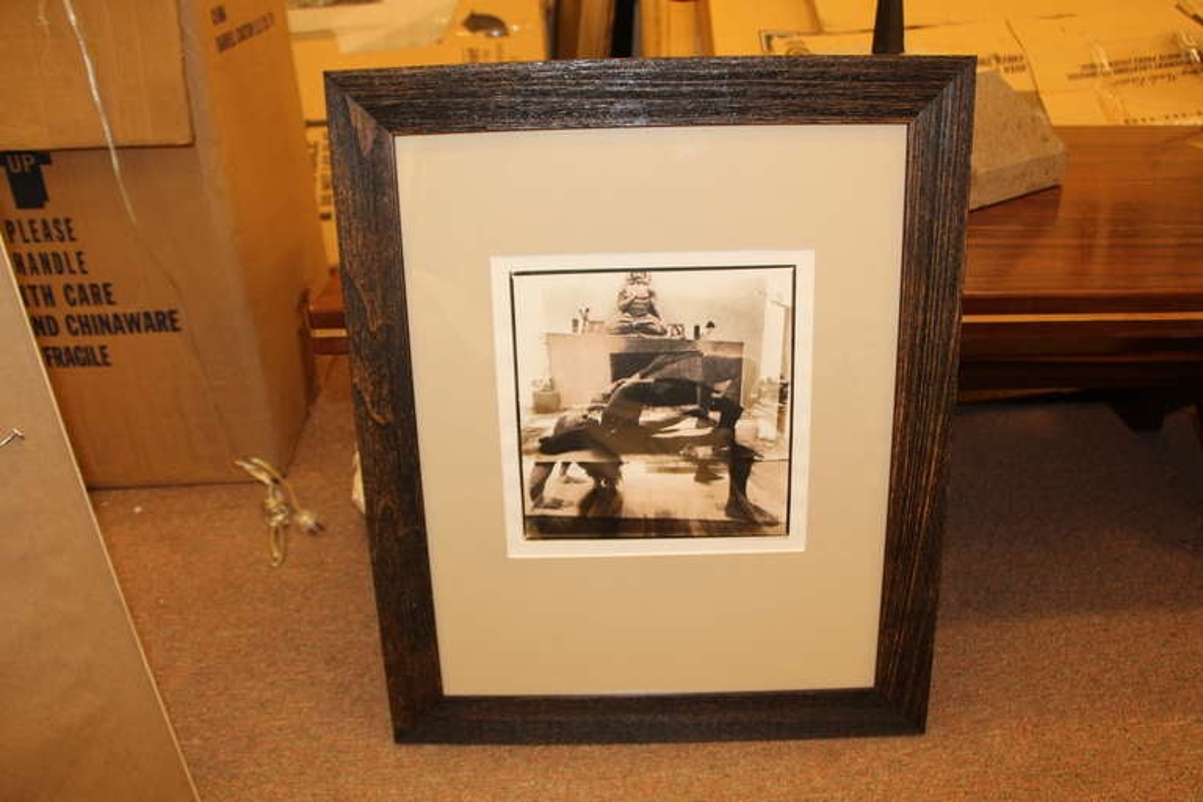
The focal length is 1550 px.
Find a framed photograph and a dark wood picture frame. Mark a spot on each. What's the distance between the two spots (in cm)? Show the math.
Framed photograph: pixel (652, 390), depth ≈ 140.9 cm
Dark wood picture frame: pixel (627, 108), depth ≈ 133.4 cm
Gap in the image plane ≈ 24.3 cm
Depth gap = 140.9 - 133.4 = 7.5 cm
Total distance = √(gap in the image plane² + depth gap²) = √(24.3² + 7.5²) = 25.4 cm
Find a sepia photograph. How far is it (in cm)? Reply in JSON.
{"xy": [653, 400], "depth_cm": 141.2}
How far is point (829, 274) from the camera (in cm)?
138.3
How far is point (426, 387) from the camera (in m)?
1.414
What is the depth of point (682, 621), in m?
1.504
